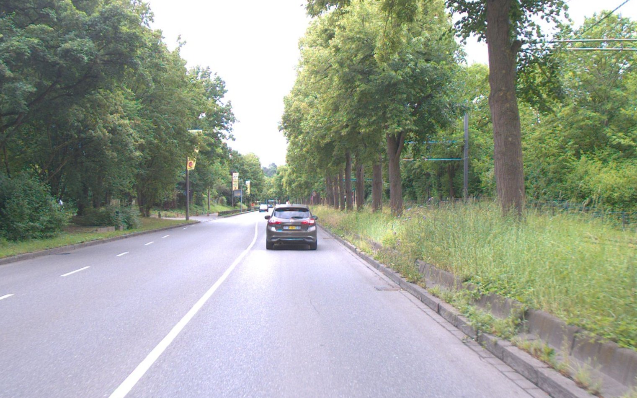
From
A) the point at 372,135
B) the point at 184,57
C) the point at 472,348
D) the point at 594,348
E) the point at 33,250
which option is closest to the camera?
the point at 594,348

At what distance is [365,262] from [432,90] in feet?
38.9

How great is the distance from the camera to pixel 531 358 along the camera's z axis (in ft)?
20.7

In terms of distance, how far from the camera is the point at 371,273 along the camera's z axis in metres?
15.6

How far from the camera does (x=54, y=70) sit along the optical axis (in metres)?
21.9

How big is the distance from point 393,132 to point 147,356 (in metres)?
20.8

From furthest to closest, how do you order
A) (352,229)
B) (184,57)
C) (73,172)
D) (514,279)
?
1. (184,57)
2. (73,172)
3. (352,229)
4. (514,279)

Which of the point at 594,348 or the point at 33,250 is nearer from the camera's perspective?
the point at 594,348

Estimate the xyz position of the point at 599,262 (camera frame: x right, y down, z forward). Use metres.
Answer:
(3.22, 0.69, 7.82)

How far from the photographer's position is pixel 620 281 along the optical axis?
610 centimetres

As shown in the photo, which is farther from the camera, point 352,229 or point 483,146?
point 483,146

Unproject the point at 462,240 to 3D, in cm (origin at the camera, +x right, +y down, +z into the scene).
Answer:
(246, 67, 1155)

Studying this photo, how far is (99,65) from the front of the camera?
21981mm

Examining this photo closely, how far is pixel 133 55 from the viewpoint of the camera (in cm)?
2231

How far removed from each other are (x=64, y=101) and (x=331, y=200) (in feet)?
170

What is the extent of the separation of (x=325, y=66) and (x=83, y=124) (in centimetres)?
1417

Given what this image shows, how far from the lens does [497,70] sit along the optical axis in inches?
580

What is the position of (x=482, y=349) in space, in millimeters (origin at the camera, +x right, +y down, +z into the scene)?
(1768, 1543, 7304)

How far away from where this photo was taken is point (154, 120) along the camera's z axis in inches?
1556

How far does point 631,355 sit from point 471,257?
515 cm

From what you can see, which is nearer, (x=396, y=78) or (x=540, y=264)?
(x=540, y=264)

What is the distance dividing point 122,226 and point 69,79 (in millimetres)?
15882

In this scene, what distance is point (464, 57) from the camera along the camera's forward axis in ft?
93.8
